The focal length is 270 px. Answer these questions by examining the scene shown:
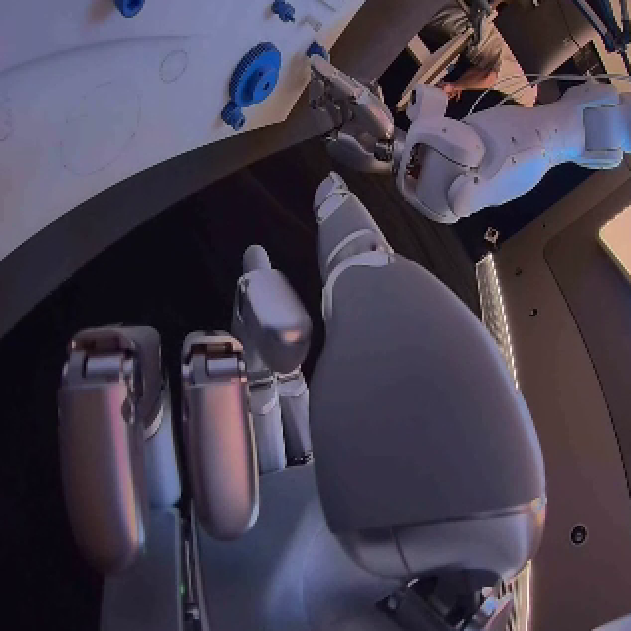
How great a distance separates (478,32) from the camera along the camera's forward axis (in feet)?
3.048

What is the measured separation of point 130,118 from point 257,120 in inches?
7.93

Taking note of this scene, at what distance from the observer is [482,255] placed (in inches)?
92.42

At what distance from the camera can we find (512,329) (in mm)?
1641

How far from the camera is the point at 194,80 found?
0.173 meters

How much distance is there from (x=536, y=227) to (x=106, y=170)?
296.8cm

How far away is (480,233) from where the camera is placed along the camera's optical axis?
7.518 feet

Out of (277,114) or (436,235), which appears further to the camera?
(436,235)

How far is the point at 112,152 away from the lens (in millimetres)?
154

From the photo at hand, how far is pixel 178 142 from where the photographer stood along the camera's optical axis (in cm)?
21.8

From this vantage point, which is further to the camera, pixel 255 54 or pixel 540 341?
pixel 540 341

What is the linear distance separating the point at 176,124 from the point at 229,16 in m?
0.088

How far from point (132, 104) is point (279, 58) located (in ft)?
0.490

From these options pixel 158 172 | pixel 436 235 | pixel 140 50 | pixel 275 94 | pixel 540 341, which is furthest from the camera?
pixel 436 235

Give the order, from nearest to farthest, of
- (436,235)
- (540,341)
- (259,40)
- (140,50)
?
1. (140,50)
2. (259,40)
3. (540,341)
4. (436,235)

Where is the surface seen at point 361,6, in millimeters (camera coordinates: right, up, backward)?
(56, 323, -257)

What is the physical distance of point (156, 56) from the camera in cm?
12.6

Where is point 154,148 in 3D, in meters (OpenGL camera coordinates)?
(-0.143, 0.116, -0.194)

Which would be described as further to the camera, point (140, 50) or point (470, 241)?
point (470, 241)

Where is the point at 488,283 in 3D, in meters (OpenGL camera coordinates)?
(1.579, 0.228, -2.133)

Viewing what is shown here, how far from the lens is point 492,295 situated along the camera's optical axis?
2.022 meters

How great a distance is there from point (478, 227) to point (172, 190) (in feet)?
8.957

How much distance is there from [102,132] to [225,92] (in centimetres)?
12.8
